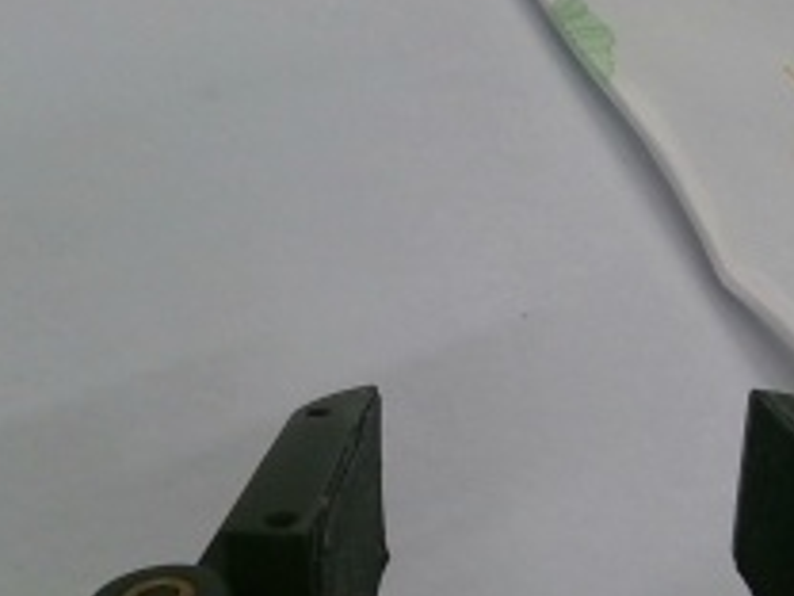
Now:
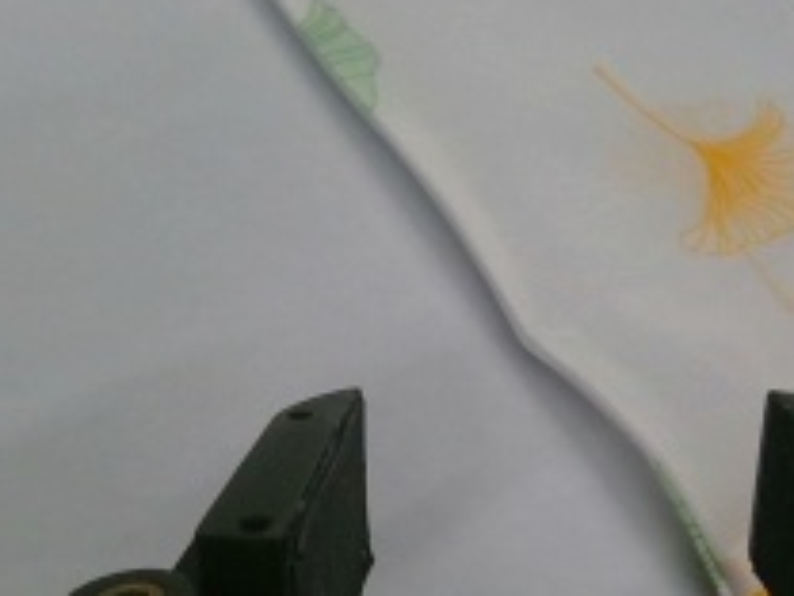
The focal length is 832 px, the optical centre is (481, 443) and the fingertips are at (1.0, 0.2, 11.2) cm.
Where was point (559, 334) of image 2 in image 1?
[755, 278]
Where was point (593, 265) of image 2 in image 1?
[781, 227]
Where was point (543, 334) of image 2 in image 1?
[742, 275]
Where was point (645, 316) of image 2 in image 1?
out of view
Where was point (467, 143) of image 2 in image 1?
[681, 115]
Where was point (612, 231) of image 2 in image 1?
out of view
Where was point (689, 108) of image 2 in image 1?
out of view
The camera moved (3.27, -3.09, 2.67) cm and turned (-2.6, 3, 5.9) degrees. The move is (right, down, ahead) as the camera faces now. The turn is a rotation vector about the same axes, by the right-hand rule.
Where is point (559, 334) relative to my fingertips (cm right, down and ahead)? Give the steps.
Match in image 1: (755, 278)
Lens distortion: small
Without the rotation = (755, 278) rotated by (2.6, -3, -5.9) degrees = (690, 216)
Parallax in x = 690 - 559 = 131 px
Pixels from centre = 690 - 481 = 209 px
Depth = (focal length * move right - pixels from centre * move ahead) / parallax = (832 * 3.27 - 209 * 2.67) / 131 = (2720.64 - 558.03) / 131 = 2162.61 / 131 = 16.5 cm
Right of the camera = (x - centre x) * depth / focal length = (559 - 481) * 16.5 / 832 = 1.5 cm
Down from the camera = (y - centre y) * depth / focal length = (334 - 443) * 16.5 / 832 = -2.2 cm
Offset = (right, down, depth) - fingertips = (1.5, -2.2, 16.5) - (1.0, 0.2, 11.2) = (0.5, -2.4, 5.3) cm
Is that point where the fingertips would close? no
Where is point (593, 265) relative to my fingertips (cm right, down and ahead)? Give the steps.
Match in image 1: (781, 227)
Lens distortion: small
Without the rotation = (781, 227) rotated by (2.6, -3, -5.9) degrees = (711, 163)
Parallax in x = 711 - 593 = 118 px
Pixels from centre = 711 - 481 = 230 px
Depth = (focal length * move right - pixels from centre * move ahead) / parallax = (832 * 3.27 - 230 * 2.67) / 118 = (2720.64 - 614.1) / 118 = 2106.54 / 118 = 17.9 cm
Right of the camera = (x - centre x) * depth / focal length = (593 - 481) * 17.9 / 832 = 2.4 cm
Down from the camera = (y - centre y) * depth / focal length = (265 - 443) * 17.9 / 832 = -3.8 cm
Offset = (right, down, depth) - fingertips = (2.4, -3.8, 17.9) - (1.0, 0.2, 11.2) = (1.4, -4.0, 6.7) cm
Is that point where the fingertips would close? no
